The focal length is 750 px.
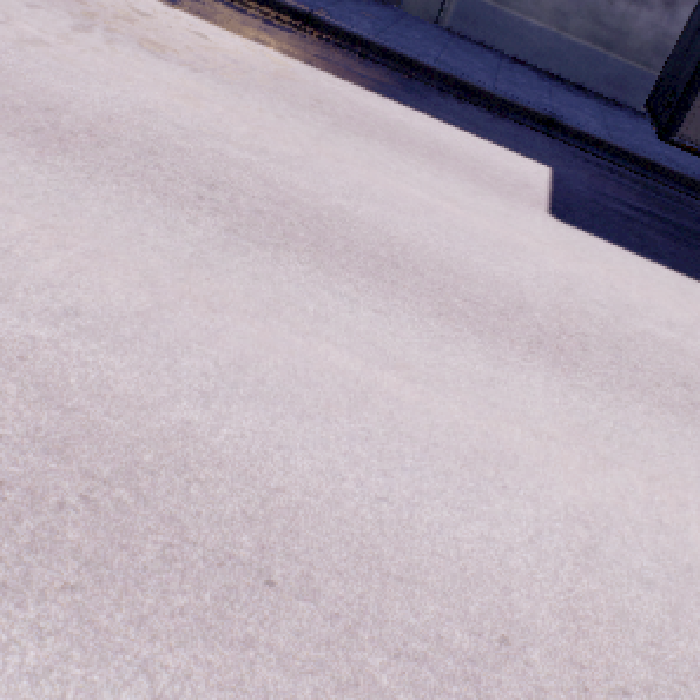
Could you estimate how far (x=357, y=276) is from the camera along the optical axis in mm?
6847

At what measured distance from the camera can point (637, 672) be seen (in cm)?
443

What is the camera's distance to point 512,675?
13.7 feet

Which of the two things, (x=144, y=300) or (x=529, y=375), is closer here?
(x=144, y=300)

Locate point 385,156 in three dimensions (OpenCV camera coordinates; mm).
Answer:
(475, -2531, 9506)

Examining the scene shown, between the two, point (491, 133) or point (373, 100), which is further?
point (491, 133)

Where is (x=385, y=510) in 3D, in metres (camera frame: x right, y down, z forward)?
(0.24, 0.91, 4.78)

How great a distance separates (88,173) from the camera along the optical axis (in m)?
6.75

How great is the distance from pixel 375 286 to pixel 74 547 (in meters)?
3.54

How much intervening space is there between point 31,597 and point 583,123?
12951mm

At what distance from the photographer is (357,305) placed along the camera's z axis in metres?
6.47

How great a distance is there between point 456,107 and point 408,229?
5.66 metres

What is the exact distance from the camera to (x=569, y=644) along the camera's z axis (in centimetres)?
444

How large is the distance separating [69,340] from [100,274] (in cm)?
79

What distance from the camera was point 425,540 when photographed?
4.70 metres

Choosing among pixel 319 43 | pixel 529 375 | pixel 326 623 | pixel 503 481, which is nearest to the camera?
pixel 326 623

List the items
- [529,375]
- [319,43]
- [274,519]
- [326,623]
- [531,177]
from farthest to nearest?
[319,43], [531,177], [529,375], [274,519], [326,623]

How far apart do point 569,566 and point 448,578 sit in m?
0.88

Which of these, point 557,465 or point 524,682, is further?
point 557,465

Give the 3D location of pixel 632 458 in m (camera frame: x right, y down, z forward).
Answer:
(2.26, 0.82, 6.01)

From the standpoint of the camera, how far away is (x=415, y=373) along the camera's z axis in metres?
5.97

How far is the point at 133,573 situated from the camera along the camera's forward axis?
13.1 ft

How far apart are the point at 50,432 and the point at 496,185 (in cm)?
720
